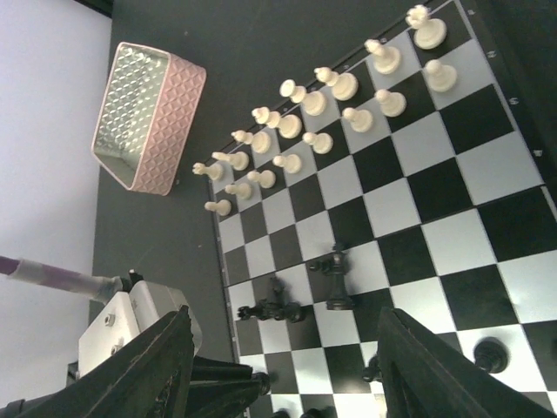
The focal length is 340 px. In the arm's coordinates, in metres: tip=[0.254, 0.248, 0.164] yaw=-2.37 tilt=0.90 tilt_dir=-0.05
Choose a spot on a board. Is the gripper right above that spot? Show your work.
Board: at (436, 200)
Where the gripper would land: (441, 294)
Offset right in the image ≈ 0.002 m
Offset up in the image ≈ 0.055 m
Image right, in the arm's axes = (cos(yaw), sin(yaw)) = (cos(-2.37), sin(-2.37)) = (-0.717, -0.697)
Image up, in the arm's axes = (-sin(yaw), cos(yaw)) = (0.697, -0.717)
Move = offset right · image right + offset up · image up = 0.002 · (-0.717, -0.697) + 0.055 · (0.697, -0.717) = (0.037, -0.041) m
Target = tip + move = (0.254, 0.248) + (0.037, -0.041) = (0.291, 0.207) m
Length of the move = √(0.037² + (-0.041)²) = 0.055 m
Lined up (within 0.02 m)? 0.055 ≥ 0.02, so no
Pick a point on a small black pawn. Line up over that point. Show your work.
Small black pawn: at (490, 353)
Where the gripper would land: (441, 294)
Offset right in the image ≈ 0.023 m
Offset up in the image ≈ -0.028 m
Image right, in the arm's axes = (cos(yaw), sin(yaw)) = (cos(-2.37), sin(-2.37)) = (-0.717, -0.697)
Image up, in the arm's axes = (-sin(yaw), cos(yaw)) = (0.697, -0.717)
Move = offset right · image right + offset up · image up = 0.023 · (-0.717, -0.697) + (-0.028) · (0.697, -0.717) = (-0.036, 0.004) m
Target = tip + move = (0.254, 0.248) + (-0.036, 0.004) = (0.218, 0.252) m
Length of the move = √((-0.036)² + 0.004²) = 0.036 m
Lined up before the move (within 0.02 m)? 0.036 ≥ 0.02, so no
